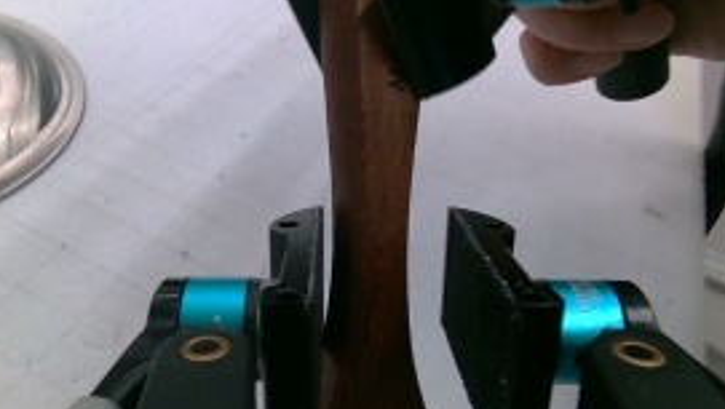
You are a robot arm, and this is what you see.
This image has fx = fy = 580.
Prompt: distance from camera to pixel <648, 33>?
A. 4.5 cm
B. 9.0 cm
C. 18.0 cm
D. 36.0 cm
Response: C.

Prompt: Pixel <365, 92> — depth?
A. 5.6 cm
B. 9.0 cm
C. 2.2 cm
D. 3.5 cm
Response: B.

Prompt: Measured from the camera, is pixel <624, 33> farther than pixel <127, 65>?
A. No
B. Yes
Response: A.

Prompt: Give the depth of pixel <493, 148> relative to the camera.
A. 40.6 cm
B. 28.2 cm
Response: B.

